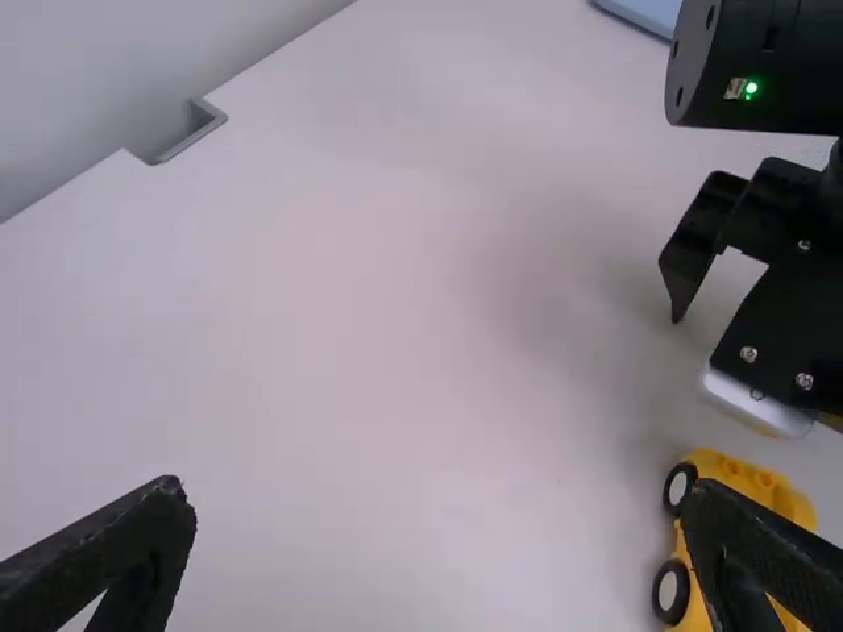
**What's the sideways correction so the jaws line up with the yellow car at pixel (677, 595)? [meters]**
0.108 meters right.

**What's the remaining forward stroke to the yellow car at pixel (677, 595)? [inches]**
3.1 inches.

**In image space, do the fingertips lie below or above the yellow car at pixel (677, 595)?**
Above.

